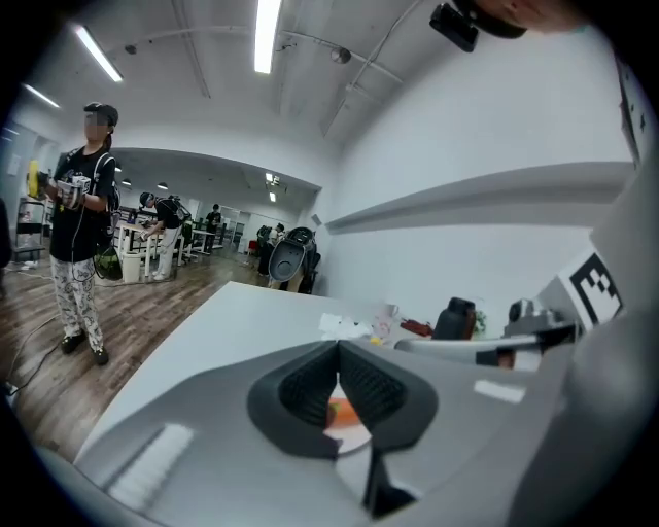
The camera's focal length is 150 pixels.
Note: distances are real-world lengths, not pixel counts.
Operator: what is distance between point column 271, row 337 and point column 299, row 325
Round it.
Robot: 5 inches.
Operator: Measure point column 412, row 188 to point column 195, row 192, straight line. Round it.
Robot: 195 inches.
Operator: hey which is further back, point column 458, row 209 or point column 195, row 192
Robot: Point column 195, row 192.
